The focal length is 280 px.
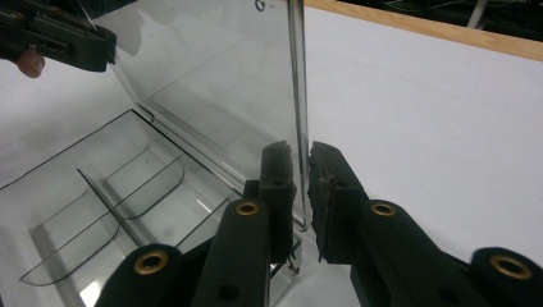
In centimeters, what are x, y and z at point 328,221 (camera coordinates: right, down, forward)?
(1.6, 1.9, 7.8)

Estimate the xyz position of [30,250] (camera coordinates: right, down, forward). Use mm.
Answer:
(-177, 71, 203)

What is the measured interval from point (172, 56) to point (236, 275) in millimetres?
126

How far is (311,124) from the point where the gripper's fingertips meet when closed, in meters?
0.154

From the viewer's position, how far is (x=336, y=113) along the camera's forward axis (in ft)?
0.875

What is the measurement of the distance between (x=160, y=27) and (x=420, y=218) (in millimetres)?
194

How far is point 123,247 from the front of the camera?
197 mm

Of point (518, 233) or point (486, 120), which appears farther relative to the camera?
point (486, 120)

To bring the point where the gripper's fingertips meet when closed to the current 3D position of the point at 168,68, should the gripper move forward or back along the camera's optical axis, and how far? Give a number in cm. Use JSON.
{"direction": "forward", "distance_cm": 5.0}

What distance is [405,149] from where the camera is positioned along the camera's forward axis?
229mm

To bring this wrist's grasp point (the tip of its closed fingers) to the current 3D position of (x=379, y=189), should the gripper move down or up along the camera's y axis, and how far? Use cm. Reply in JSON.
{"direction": "down", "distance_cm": 2.1}

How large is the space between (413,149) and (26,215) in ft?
1.002

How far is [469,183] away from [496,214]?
0.026m

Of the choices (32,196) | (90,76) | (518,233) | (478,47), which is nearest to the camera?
(518,233)

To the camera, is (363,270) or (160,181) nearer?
(363,270)

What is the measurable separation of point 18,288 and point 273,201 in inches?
8.55

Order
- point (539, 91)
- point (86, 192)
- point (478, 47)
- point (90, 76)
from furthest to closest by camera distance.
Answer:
point (90, 76) → point (478, 47) → point (539, 91) → point (86, 192)

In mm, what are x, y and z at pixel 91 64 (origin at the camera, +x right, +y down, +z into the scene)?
(-120, -59, 185)

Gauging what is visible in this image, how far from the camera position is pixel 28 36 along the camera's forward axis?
0.169m

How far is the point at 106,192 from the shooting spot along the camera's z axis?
231 millimetres

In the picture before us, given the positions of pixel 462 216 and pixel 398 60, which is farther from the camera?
pixel 398 60

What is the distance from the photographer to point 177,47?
12.9 centimetres

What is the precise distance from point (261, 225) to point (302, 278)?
0.126 meters

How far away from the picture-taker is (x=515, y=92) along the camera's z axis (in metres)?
0.258

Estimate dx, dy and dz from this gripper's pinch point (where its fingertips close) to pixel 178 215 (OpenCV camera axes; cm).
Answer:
(-7.8, 4.0, 9.7)

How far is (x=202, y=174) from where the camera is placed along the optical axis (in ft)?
0.692

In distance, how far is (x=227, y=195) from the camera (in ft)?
0.661
